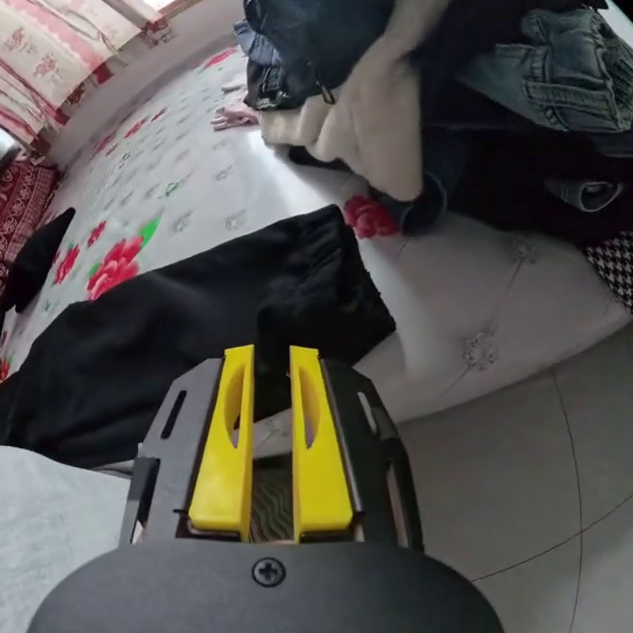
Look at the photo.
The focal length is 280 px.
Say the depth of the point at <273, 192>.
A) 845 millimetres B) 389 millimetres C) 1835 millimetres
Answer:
B)
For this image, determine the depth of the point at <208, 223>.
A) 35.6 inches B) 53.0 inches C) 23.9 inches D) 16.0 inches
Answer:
D)
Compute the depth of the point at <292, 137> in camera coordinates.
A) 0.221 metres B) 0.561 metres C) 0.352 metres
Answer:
C)
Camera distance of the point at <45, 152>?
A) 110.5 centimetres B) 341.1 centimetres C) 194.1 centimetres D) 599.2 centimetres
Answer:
A)
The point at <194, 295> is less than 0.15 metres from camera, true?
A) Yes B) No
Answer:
B)
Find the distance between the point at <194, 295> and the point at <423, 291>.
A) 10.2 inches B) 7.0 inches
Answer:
A)
